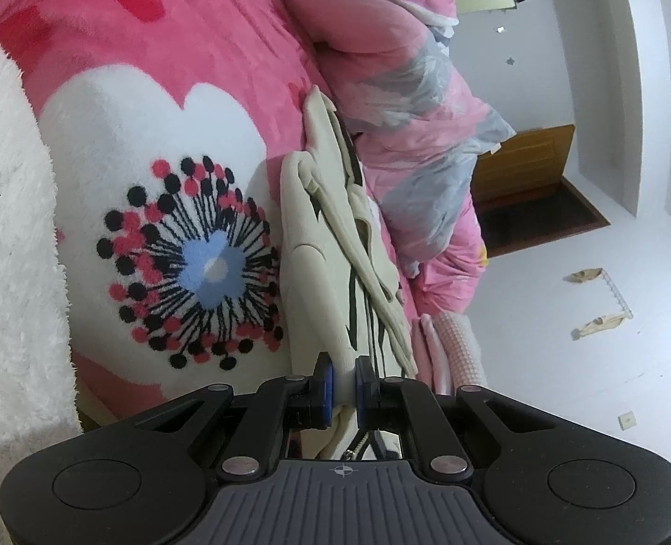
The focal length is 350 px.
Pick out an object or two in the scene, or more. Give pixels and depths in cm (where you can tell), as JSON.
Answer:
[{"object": "cream zip-up jacket", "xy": [315, 263]}, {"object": "pink flower-print blanket", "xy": [155, 66], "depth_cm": 14.4}, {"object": "wooden door", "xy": [526, 169], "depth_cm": 248.0}, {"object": "white fluffy cloth", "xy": [10, 253]}]

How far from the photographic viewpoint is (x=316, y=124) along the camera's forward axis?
1.388 feet

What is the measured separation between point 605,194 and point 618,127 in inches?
25.31

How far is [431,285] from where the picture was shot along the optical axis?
1.058m

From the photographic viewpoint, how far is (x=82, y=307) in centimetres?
14.3

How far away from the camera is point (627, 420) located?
112.1cm

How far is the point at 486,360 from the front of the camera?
1.732 m

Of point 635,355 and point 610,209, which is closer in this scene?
point 635,355

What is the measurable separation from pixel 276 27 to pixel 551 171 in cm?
286.7

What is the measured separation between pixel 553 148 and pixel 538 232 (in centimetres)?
69.2

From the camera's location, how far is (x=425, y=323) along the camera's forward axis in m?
0.909

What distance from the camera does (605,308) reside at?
1.598 metres

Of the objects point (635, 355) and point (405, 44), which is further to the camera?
point (635, 355)

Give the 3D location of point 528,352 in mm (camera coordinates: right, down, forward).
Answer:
(1030, 423, 1651)

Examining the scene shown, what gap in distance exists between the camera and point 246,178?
0.743ft

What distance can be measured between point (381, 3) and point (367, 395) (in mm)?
573

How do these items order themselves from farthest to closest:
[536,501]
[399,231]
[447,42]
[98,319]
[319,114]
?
[399,231] > [447,42] > [319,114] > [98,319] > [536,501]

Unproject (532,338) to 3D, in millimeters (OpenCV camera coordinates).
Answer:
(1084, 358, 1703)
